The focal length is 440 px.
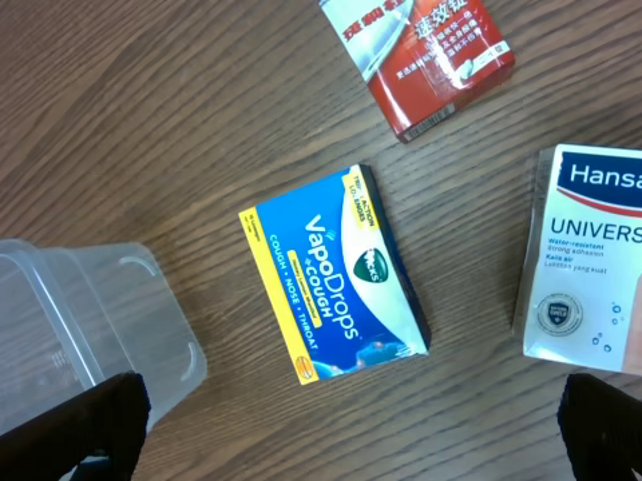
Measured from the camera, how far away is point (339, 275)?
0.248 m

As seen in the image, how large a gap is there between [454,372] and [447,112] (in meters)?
0.155

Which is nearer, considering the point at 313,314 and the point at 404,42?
the point at 404,42

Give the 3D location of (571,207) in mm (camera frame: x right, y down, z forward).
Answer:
(121, -16, 201)

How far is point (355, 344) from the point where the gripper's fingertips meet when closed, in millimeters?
158

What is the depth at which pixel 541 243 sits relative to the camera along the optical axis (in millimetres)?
207

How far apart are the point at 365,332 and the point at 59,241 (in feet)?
0.826

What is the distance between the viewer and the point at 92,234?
0.334m

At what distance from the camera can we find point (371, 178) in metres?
0.251

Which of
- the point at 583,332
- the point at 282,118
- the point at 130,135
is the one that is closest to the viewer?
the point at 583,332

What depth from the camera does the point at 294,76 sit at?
273 mm

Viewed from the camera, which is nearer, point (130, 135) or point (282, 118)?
point (282, 118)

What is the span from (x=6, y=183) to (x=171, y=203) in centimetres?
15.1

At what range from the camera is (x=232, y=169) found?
11.55 inches

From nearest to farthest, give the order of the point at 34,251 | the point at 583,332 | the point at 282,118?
the point at 583,332 → the point at 34,251 → the point at 282,118

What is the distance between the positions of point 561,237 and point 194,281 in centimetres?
23.4

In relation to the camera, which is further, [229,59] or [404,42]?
[229,59]

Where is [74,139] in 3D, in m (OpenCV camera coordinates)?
(-0.181, -0.075, 0.330)

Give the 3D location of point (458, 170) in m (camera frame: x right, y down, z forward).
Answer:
(0.080, -0.041, 0.249)

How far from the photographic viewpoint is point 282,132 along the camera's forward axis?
0.918 feet

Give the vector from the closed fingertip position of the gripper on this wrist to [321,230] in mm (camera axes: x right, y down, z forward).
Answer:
(-5, -40, 153)

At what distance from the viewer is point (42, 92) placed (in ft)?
1.095

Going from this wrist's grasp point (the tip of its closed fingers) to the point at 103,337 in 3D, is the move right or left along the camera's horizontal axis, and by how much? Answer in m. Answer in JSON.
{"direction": "left", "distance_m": 0.122}

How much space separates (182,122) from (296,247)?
0.411 feet

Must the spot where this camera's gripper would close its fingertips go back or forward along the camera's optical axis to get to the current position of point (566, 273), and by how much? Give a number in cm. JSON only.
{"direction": "forward", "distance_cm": 11.0}

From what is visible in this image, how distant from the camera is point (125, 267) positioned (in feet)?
0.942

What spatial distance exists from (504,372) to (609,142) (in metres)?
0.143
